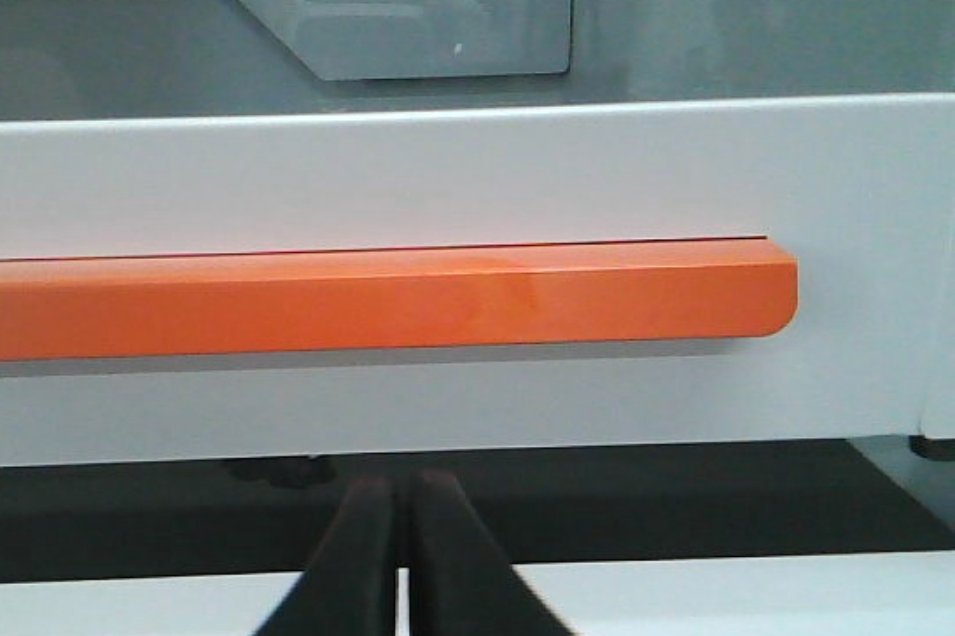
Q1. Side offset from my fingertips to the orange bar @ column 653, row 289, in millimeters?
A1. 68 to the right

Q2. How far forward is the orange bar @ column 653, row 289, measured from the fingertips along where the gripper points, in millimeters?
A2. 113

